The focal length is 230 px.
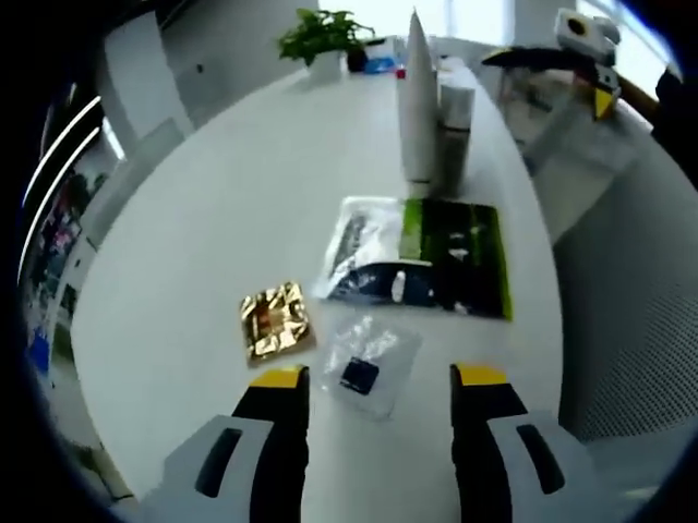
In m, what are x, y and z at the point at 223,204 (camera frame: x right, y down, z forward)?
(-0.216, -0.093, 0.276)

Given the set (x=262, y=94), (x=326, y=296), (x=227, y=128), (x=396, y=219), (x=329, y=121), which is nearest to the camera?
(x=326, y=296)

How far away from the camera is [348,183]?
25.6cm

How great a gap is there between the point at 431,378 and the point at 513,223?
0.557ft

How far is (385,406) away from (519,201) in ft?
0.812

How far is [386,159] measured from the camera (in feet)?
0.908

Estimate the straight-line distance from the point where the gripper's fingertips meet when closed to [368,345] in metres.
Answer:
0.035

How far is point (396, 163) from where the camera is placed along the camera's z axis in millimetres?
269

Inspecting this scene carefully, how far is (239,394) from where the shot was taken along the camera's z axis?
14.3 cm

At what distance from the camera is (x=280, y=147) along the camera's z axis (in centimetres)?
34.2

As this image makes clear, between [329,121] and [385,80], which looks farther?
[385,80]

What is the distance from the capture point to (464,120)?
151mm

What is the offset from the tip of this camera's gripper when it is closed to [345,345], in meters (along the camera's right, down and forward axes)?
(-0.017, 0.006, 0.036)

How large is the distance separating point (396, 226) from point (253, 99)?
1.013 metres

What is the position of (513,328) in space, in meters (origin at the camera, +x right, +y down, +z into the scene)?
(0.109, 0.046, 0.150)

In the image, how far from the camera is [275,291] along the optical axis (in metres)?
0.190

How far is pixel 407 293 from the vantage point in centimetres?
17.4

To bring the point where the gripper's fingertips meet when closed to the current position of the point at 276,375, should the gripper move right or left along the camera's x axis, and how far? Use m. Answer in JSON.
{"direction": "left", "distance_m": 0.041}

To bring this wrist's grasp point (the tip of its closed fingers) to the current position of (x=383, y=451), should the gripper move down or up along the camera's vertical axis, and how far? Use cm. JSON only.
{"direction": "down", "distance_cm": 7.0}

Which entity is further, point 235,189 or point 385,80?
point 385,80

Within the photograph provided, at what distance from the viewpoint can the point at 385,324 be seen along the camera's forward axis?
16.6cm

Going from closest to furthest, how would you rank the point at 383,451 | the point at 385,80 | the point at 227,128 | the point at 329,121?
the point at 383,451, the point at 329,121, the point at 227,128, the point at 385,80

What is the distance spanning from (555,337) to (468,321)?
83 millimetres

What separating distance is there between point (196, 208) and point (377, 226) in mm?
305

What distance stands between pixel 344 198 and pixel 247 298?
0.143 m

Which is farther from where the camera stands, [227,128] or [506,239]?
[227,128]

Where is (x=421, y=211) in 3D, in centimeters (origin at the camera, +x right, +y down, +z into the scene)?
(4.8, -5.4, 21.6)
